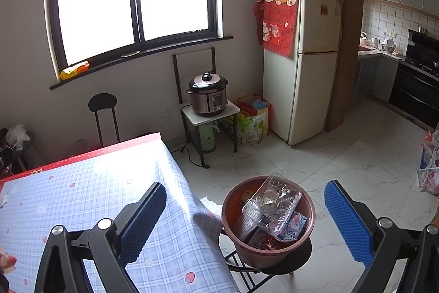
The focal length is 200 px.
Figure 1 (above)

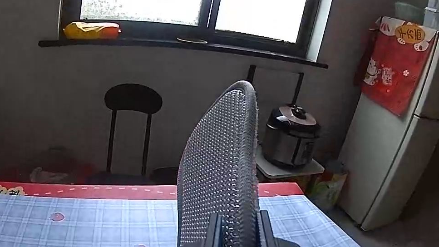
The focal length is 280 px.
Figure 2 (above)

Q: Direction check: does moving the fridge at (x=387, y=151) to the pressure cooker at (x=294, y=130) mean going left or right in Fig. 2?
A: Left
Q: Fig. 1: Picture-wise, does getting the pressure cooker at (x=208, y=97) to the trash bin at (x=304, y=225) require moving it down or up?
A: Down
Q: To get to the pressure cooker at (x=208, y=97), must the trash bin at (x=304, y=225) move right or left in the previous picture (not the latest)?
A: Left
